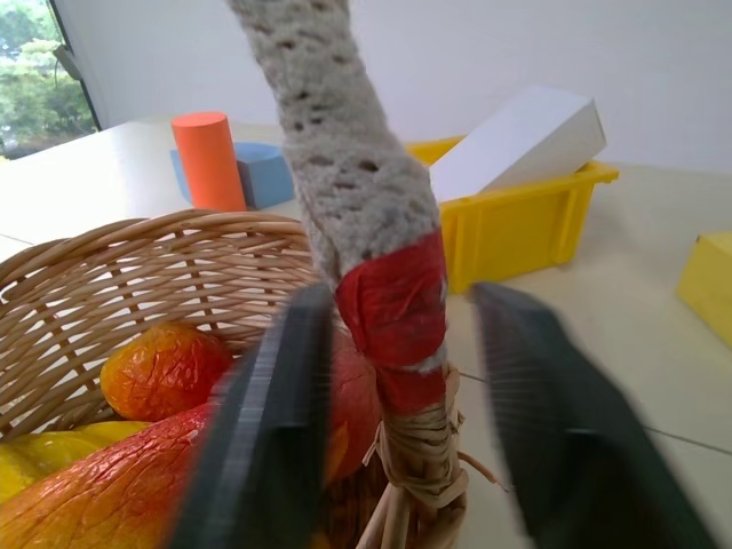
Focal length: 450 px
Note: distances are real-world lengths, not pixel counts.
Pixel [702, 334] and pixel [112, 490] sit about 313 mm from each other.
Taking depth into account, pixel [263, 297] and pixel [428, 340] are 165 mm apart.
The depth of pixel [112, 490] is 116 mm.
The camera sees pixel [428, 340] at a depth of 77 mm.
